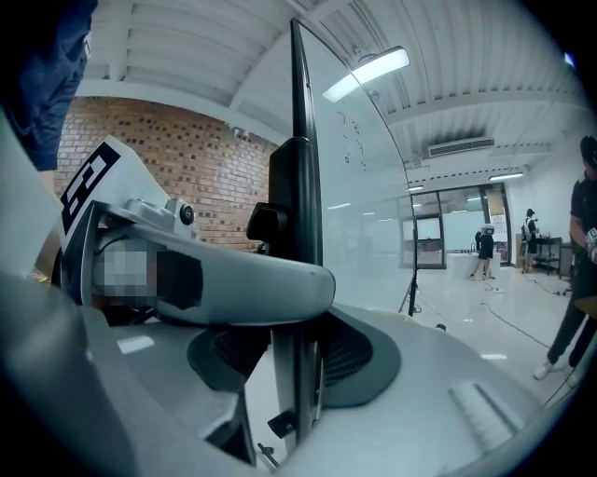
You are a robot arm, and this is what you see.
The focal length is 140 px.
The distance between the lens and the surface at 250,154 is 127 cm.
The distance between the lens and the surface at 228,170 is 111 cm.
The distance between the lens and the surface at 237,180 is 118 cm.
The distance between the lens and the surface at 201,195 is 96 cm.
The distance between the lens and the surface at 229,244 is 111 cm.
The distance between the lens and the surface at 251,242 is 125 cm.
